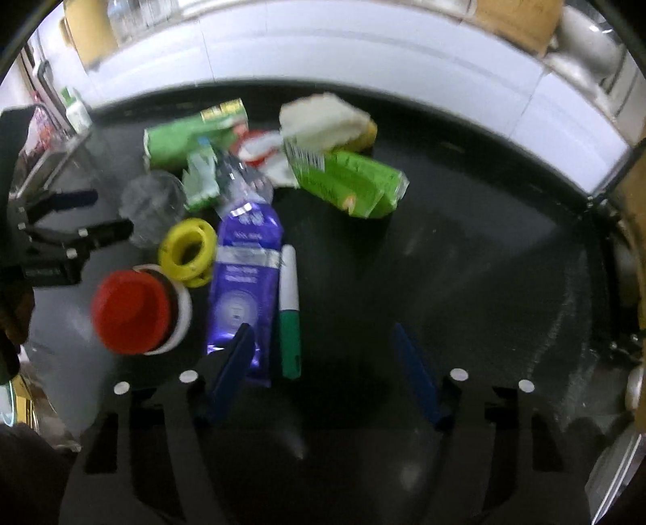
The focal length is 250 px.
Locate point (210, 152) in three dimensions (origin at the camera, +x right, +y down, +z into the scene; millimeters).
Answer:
(-118, -117, 218)

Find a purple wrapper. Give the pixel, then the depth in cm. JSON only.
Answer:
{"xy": [242, 275], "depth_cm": 17.2}

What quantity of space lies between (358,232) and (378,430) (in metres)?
0.157

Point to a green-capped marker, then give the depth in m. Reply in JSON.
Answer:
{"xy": [290, 306], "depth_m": 0.168}

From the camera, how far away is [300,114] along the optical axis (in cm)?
18.2

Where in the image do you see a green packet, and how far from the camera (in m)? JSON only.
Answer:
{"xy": [351, 185], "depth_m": 0.181}

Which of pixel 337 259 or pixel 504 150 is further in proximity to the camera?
pixel 504 150

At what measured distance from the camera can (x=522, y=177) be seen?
0.798 ft

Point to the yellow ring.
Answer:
(187, 250)

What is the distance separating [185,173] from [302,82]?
190 mm

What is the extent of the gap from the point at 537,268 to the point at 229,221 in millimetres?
309

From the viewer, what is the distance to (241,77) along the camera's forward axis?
27.5cm

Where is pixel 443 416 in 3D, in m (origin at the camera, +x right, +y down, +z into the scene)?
(0.038, 0.048, 0.062)

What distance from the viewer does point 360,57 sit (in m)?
0.212

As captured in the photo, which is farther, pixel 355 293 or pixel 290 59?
pixel 290 59

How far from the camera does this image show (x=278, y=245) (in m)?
0.185

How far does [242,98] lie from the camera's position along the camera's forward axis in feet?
0.967

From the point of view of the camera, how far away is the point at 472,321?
0.174 meters

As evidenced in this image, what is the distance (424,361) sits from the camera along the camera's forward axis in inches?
3.50

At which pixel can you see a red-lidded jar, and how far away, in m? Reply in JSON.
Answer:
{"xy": [133, 311], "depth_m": 0.142}

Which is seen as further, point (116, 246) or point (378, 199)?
point (116, 246)

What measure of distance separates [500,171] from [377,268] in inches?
9.30
